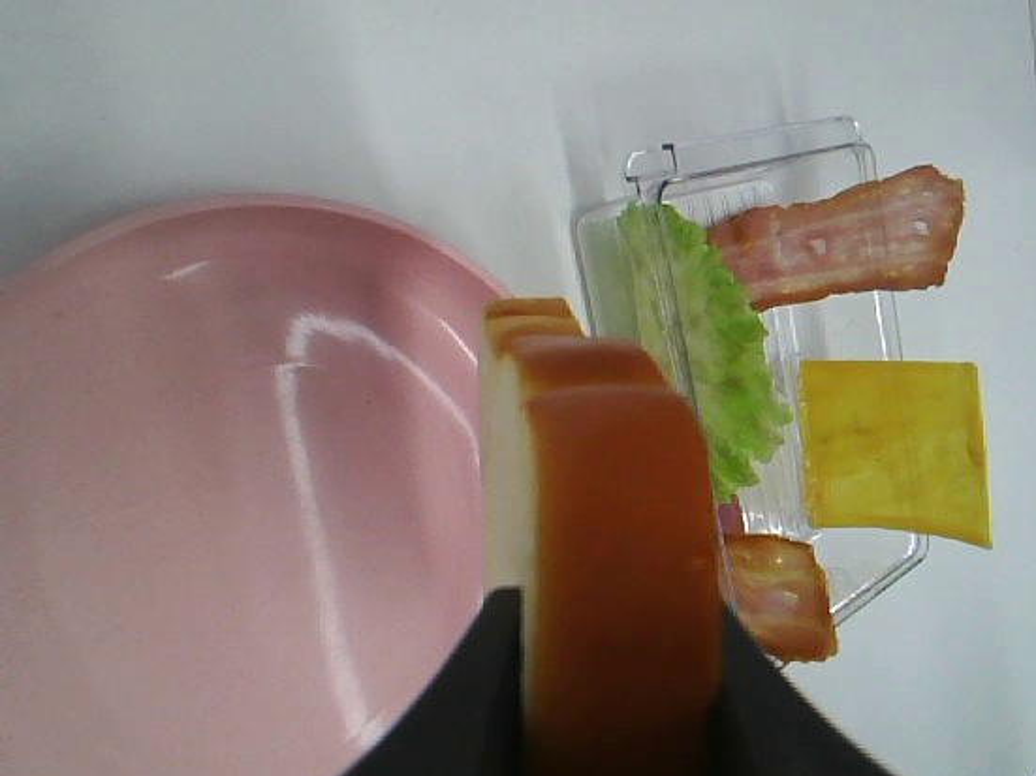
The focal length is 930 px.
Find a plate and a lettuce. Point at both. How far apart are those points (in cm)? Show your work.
Plate: at (239, 478), depth ≈ 25.9 cm
Lettuce: at (741, 414), depth ≈ 31.1 cm
Offset across the image ≈ 14.9 cm
Depth offset = 31.1 - 25.9 = 5.2 cm
Total distance = √(offset across the image² + depth offset²) = √(14.9² + 5.2²) = 15.8 cm
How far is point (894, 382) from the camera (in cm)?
41.0
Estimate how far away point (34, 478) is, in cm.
22.5
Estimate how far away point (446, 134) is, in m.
0.311
